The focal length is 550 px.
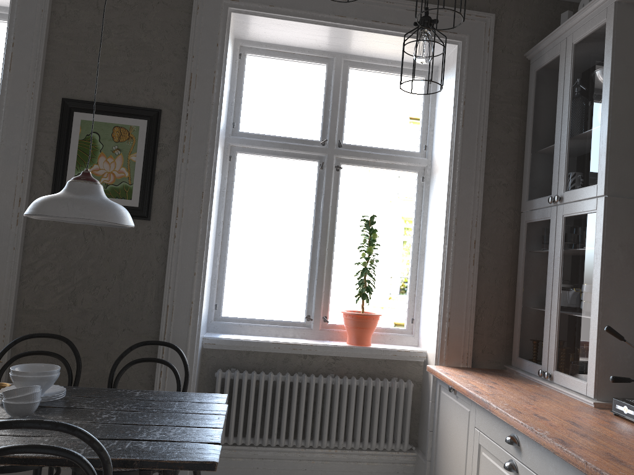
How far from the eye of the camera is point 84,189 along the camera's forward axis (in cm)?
201

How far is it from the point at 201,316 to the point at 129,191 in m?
0.79

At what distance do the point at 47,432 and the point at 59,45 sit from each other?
6.94ft

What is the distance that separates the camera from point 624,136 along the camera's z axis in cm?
248

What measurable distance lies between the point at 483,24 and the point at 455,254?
1.40 m

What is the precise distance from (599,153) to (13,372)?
8.72ft

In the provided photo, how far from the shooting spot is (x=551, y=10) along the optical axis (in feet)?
11.2

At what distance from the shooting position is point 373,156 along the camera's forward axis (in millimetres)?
3576

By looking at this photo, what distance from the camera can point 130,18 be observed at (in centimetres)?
304

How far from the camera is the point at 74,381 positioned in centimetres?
269

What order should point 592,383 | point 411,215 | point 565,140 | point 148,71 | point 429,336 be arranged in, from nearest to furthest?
point 592,383 < point 565,140 < point 148,71 < point 429,336 < point 411,215

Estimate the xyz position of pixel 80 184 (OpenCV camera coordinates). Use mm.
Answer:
(-955, -197, 2015)

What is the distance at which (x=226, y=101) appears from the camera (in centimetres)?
333

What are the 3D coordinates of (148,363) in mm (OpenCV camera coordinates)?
(-1041, 685, 2966)

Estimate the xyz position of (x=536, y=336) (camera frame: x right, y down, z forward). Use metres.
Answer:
(1.06, 0.53, 2.96)

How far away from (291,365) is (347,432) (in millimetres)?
518

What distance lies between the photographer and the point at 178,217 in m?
2.99

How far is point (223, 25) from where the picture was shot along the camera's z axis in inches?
122

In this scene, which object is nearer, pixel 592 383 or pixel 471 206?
pixel 592 383

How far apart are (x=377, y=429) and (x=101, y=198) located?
2172 millimetres

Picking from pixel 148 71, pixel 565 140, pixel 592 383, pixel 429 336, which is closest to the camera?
pixel 592 383

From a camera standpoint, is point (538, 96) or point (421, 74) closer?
point (538, 96)

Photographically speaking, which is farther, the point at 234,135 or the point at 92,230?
the point at 234,135
